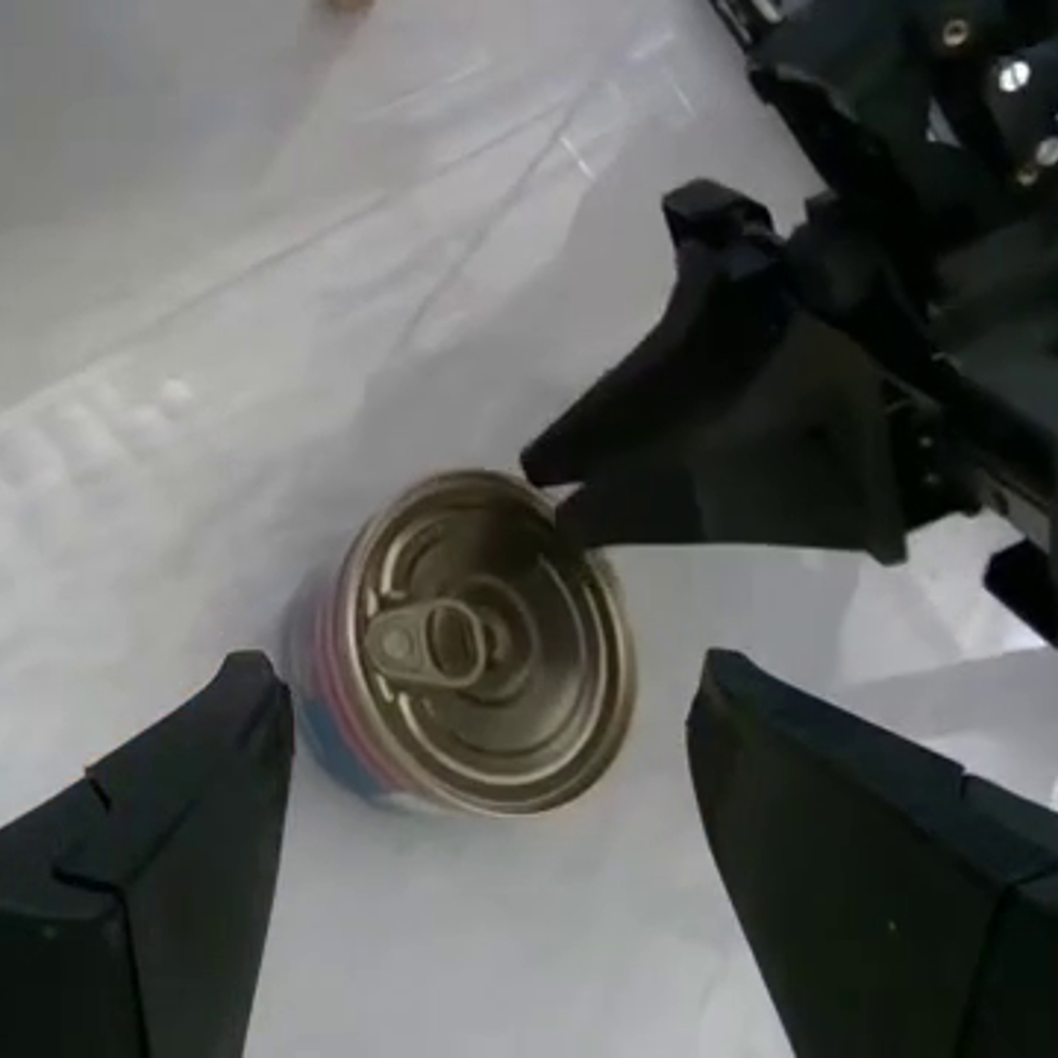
gripper aperture needed for the can, in inches?
The width of the can is 3.2in.

